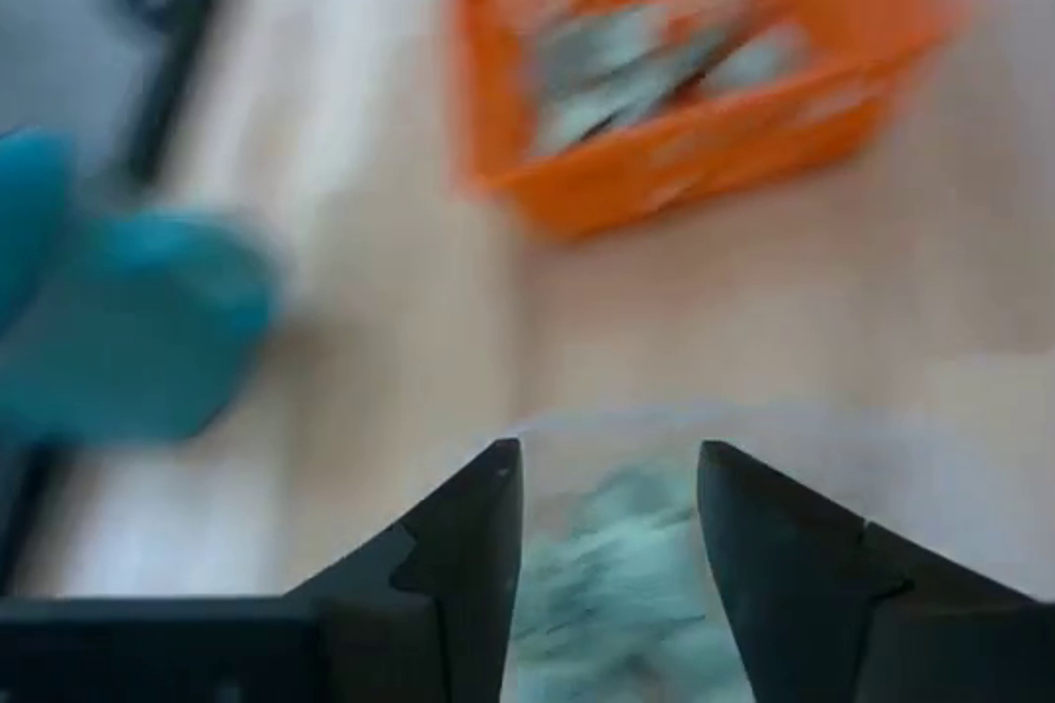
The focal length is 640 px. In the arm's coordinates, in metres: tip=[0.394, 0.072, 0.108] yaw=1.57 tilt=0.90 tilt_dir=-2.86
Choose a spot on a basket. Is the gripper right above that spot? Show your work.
Basket: pixel (725, 143)
Going straight down, the gripper lands at: (682, 548)
Gap right in the image ≈ 0.029 m
Gap up in the image ≈ 0.125 m
Image right, in the arm's axes = (cos(yaw), sin(yaw)) = (cos(1.57), sin(1.57)) = (0.001, 1.000)
Image up, in the arm's axes = (-sin(yaw), cos(yaw)) = (-1.000, 0.001)
Move = gap right × image right + gap up × image up = 0.029 × (0.001, 1.000) + 0.125 × (-1.000, 0.001) = (-0.125, 0.029) m
Target = tip + move = (0.394, 0.072) + (-0.125, 0.029) = (0.269, 0.101) m
Distance to move = √((-0.125)² + 0.029²) = 0.128 m
Lined up (within 0.02 m)? 0.128 ≥ 0.02, so no
